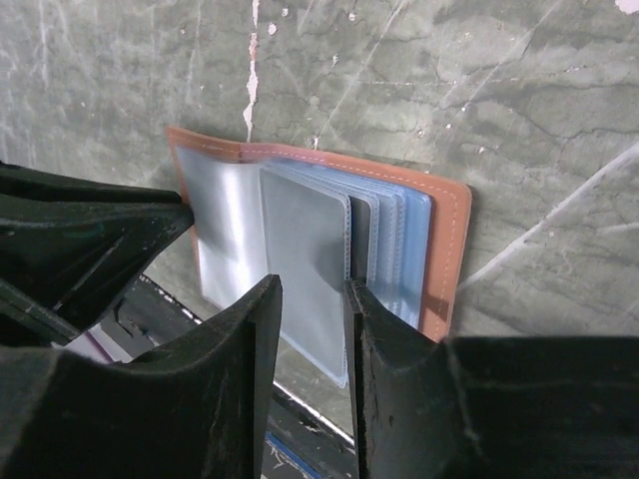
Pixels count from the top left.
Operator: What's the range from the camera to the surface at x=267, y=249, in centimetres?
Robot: 18.9 centimetres
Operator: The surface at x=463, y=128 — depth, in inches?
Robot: 4.8 inches
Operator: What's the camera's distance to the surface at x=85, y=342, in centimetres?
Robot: 44.1 centimetres
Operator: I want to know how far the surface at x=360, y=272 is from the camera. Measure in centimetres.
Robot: 14.9 centimetres
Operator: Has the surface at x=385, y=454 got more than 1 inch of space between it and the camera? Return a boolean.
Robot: true
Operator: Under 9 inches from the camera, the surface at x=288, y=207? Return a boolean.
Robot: true
